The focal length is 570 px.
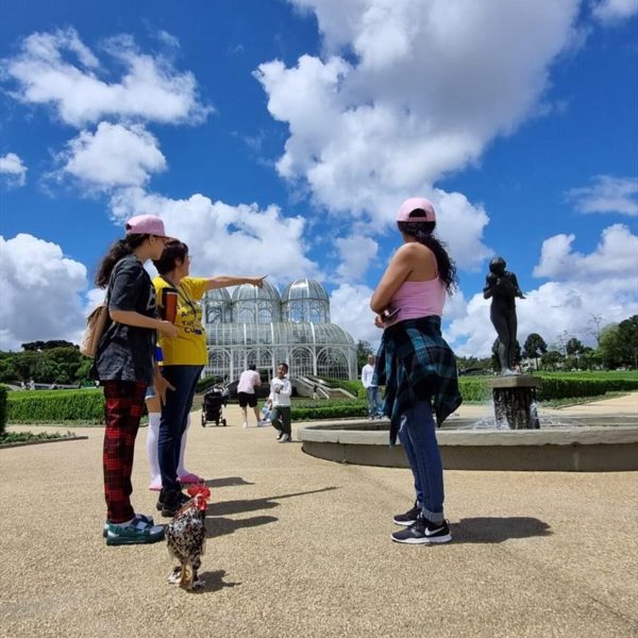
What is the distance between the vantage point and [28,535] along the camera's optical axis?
124 inches

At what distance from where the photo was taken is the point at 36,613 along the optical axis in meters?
2.07

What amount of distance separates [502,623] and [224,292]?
167 feet

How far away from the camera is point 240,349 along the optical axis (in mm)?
47438

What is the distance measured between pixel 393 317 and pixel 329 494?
67.9 inches

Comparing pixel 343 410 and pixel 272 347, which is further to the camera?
pixel 272 347

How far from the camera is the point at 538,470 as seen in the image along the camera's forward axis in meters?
5.05

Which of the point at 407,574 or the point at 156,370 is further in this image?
the point at 156,370

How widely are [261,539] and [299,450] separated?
16.0 ft

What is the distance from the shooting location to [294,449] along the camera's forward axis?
791 centimetres

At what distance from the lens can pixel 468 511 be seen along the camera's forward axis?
140 inches

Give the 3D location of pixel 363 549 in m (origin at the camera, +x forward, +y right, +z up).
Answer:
(2.71, 0.21, -1.10)

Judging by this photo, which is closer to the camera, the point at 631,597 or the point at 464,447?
the point at 631,597

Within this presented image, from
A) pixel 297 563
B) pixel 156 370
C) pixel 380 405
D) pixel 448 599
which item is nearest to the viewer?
pixel 448 599

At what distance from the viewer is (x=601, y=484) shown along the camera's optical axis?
4.38 metres

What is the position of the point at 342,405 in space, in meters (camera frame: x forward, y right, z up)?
(17.30, 0.73, -2.65)

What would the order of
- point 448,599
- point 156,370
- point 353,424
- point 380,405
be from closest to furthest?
point 448,599
point 156,370
point 353,424
point 380,405

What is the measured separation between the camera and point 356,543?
110 inches

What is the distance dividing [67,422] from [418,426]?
18.4m

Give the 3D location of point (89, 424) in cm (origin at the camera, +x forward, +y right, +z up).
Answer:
(1705, -690, -319)

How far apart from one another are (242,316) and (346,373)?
10.6 meters

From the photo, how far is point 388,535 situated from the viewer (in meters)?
2.96

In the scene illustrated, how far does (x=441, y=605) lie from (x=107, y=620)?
1.18m
